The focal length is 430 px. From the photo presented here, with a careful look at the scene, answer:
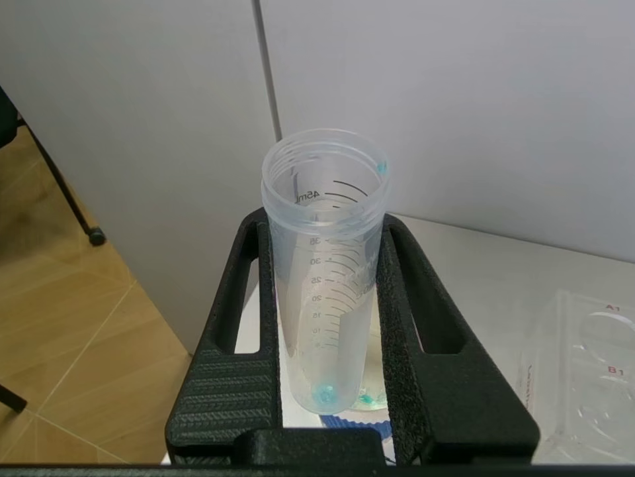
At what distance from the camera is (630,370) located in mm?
230

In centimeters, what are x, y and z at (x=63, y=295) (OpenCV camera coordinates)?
(-84.9, 18.9, 136.1)

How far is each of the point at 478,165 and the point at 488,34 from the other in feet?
0.32

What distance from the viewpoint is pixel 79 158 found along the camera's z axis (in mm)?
605

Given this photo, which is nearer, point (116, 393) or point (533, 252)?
point (533, 252)

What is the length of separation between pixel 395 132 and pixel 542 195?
0.388 ft

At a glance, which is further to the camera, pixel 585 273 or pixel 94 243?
pixel 94 243

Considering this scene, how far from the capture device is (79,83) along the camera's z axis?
466mm

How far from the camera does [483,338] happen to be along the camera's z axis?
31.1 cm

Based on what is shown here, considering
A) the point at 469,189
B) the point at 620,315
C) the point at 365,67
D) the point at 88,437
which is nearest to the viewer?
the point at 620,315

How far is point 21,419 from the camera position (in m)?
1.10

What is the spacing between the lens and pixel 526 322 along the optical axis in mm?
316

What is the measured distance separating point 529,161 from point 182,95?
306mm

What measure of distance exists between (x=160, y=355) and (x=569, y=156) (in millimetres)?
1148

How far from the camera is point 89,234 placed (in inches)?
59.29

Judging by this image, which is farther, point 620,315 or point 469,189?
point 469,189

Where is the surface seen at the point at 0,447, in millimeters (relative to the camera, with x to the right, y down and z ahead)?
(-830, 547, 1053)

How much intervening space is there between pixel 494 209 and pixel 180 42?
0.967ft

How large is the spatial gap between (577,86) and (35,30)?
49.4 cm

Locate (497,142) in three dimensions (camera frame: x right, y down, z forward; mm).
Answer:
(126, -67, 308)

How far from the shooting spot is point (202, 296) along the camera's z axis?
0.81 meters

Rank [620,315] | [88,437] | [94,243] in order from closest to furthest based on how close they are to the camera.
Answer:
[620,315], [88,437], [94,243]

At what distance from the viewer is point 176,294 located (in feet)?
2.87
